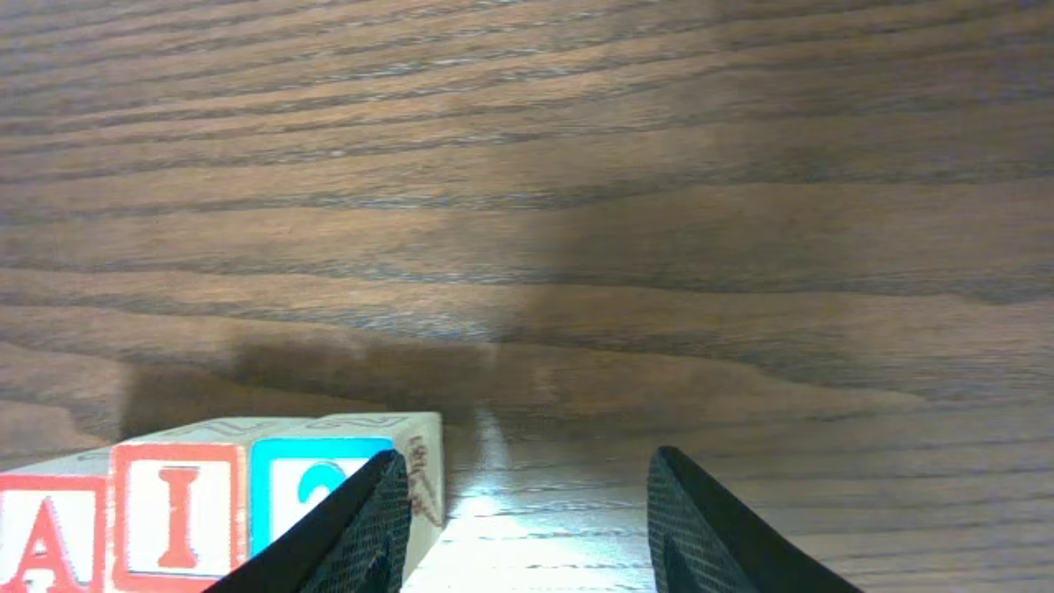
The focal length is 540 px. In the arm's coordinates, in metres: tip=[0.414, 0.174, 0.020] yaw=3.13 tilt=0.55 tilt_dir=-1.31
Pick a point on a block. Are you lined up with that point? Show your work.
Block: at (308, 455)
Where the gripper would land: (542, 457)
Error right in the image ≈ -0.040 m
Error up in the image ≈ 0.005 m
Image right, in the arm's axes = (cos(yaw), sin(yaw)) = (cos(3.13), sin(3.13)) = (-1.000, 0.012)
Image up, in the arm's axes = (-sin(yaw), cos(yaw)) = (-0.012, -1.000)
Move = error right × image right + error up × image up = -0.040 × (-1.000, 0.012) + 0.005 × (-0.012, -1.000) = (0.040, -0.005) m
New position = tip + move = (0.414, 0.174) + (0.040, -0.005) = (0.454, 0.169) m
Distance to move = √(0.040² + (-0.005)²) = 0.040 m
Lined up (within 0.02 m)? 0.040 ≥ 0.02, so no
